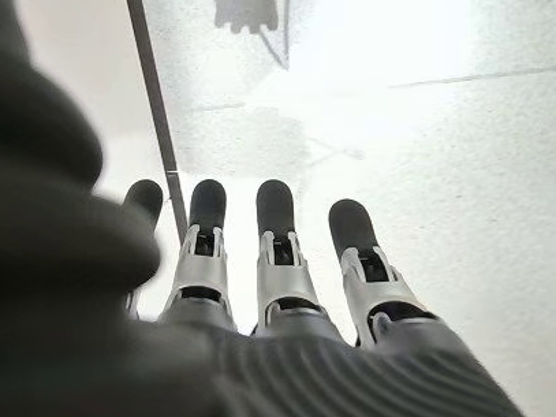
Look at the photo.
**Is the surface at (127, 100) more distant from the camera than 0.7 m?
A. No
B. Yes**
A

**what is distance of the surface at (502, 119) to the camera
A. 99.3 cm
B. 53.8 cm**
B

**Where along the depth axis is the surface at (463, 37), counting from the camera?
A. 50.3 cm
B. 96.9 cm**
A

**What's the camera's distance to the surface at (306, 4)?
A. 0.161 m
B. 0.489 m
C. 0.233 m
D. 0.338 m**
B

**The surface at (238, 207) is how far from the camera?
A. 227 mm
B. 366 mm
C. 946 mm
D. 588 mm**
D

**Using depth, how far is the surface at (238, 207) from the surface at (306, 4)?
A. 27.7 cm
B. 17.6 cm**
A

